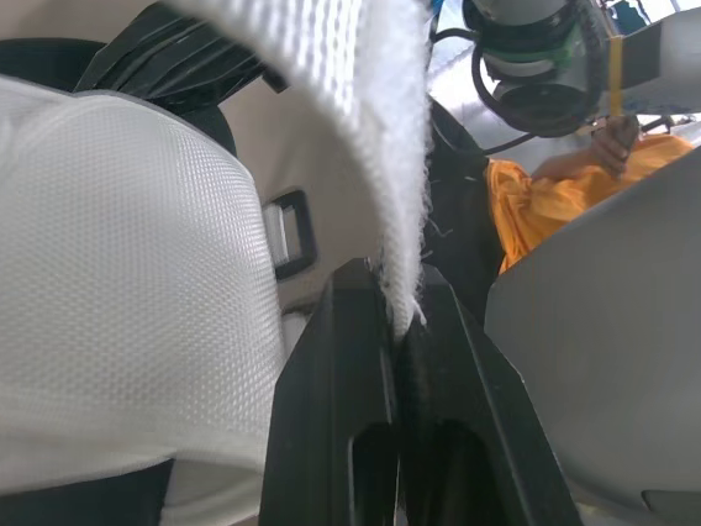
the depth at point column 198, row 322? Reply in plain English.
Around 3.9 inches.

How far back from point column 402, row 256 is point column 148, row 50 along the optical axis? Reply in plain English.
About 2.7 inches.

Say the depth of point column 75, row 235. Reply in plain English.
Somewhere near 3.7 inches.

